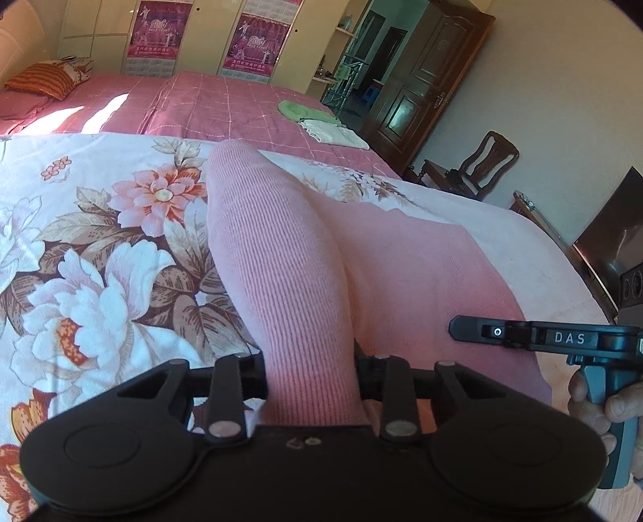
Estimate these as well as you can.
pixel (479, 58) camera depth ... 71 inches
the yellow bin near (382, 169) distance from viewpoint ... not in this picture
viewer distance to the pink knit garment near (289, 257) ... 5 inches
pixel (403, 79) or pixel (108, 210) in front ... pixel (108, 210)
